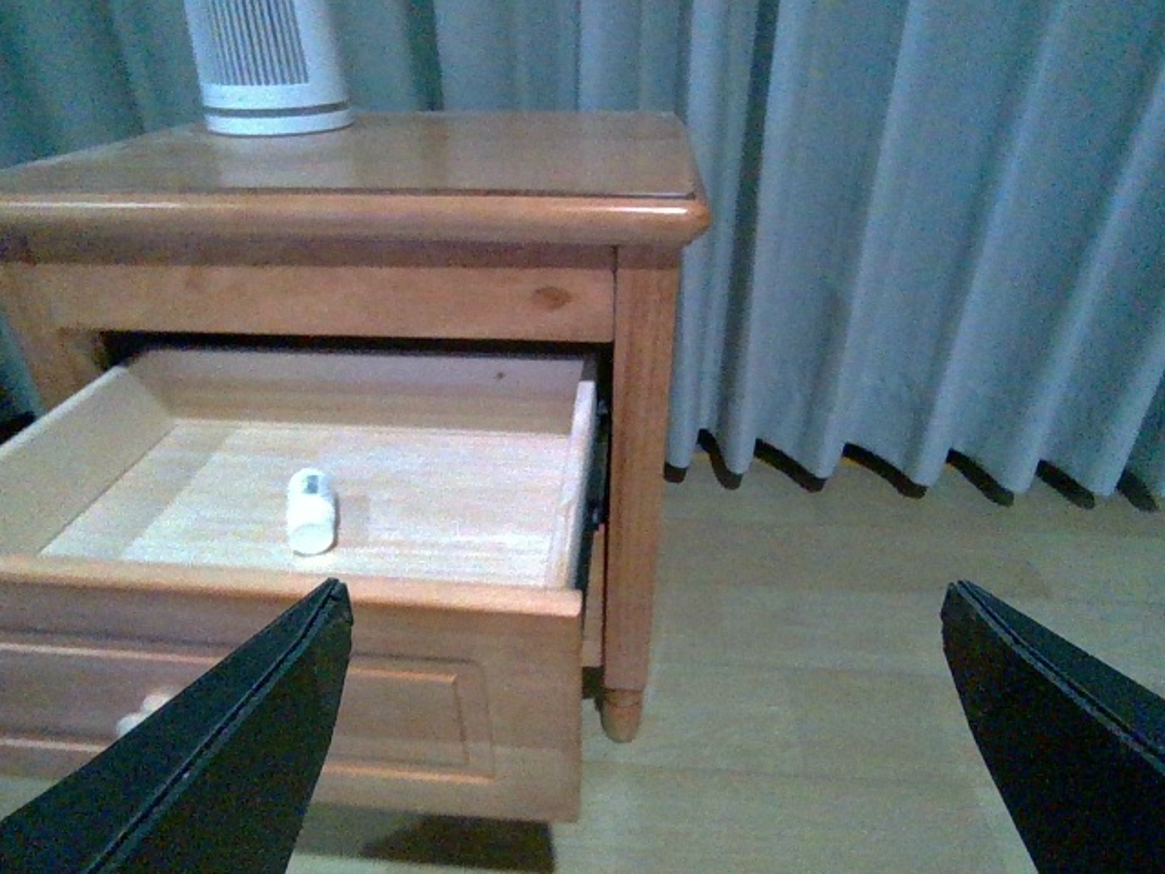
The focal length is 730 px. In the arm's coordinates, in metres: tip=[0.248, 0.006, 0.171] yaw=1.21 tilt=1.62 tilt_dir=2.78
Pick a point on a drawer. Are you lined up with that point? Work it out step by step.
Drawer: pixel (455, 674)
Where the gripper would land if it went straight down: below the picture
Gap right in the picture: about -0.067 m
Gap up in the picture: about 0.148 m
Picture right, in the arm's axes = (cos(yaw), sin(yaw)) = (cos(1.21), sin(1.21)) = (0.353, 0.936)
Picture up, in the arm's axes = (-sin(yaw), cos(yaw)) = (-0.936, 0.353)
Move = gap right * picture right + gap up * picture up = -0.067 * (0.353, 0.936) + 0.148 * (-0.936, 0.353) = (-0.162, -0.010) m
Goal = tip + move = (0.248, 0.006) + (-0.162, -0.010) = (0.086, -0.004) m
Length of the move = sqrt((-0.162)^2 + (-0.010)^2) = 0.162 m
Lined up (within 0.02 m)? 0.162 >= 0.02, so no
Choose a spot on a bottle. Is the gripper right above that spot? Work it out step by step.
Bottle: pixel (314, 510)
Where the gripper would land if it went straight down: below the picture
Gap right in the picture: about -0.163 m
Gap up in the picture: about 0.260 m
Picture right, in the arm's axes = (cos(yaw), sin(yaw)) = (cos(1.21), sin(1.21)) = (0.353, 0.936)
Picture up, in the arm's axes = (-sin(yaw), cos(yaw)) = (-0.936, 0.353)
Move = gap right * picture right + gap up * picture up = -0.163 * (0.353, 0.936) + 0.260 * (-0.936, 0.353) = (-0.301, -0.061) m
Goal = tip + move = (0.248, 0.006) + (-0.301, -0.061) = (-0.053, -0.055) m
Length of the move = sqrt((-0.301)^2 + (-0.061)^2) = 0.307 m
Lined up (within 0.02 m)? 0.307 >= 0.02, so no
